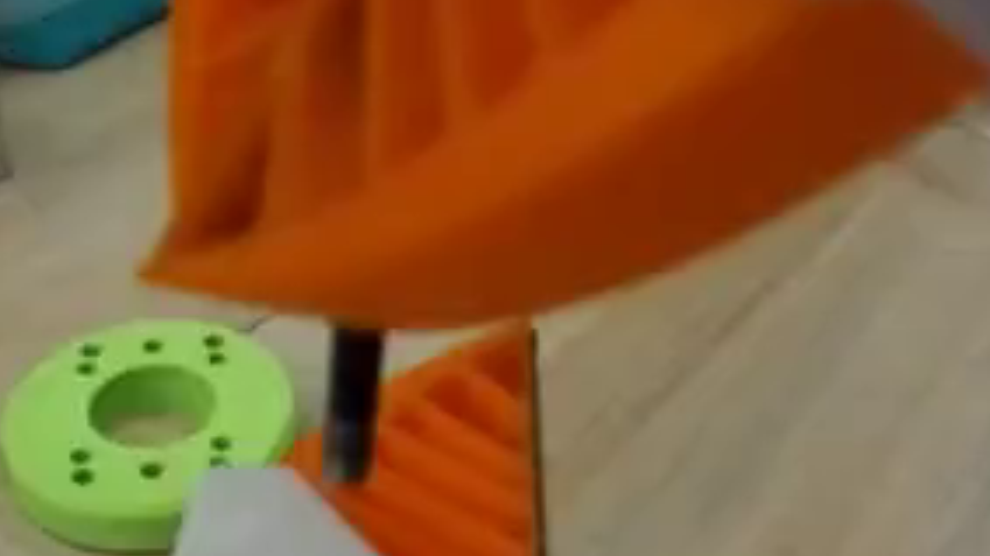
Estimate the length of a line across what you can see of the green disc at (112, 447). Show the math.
True size ≈ 8.9 cm
Edge pixels: (29, 517), (247, 336)
Size in pixels = √((247 - 29)² + (517 - 336)²) = 283 px
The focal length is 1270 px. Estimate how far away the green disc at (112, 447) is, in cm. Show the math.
Depth = focal length × true size / size in pixels = 1270 × 8.9 / 283 = 39.9 cm
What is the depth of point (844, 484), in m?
0.411
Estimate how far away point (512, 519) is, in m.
0.117
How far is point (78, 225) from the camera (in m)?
0.497
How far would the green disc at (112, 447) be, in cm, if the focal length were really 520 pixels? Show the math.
Depth = focal length × true size / size in pixels = 520 × 8.9 / 283 = 16.4 cm
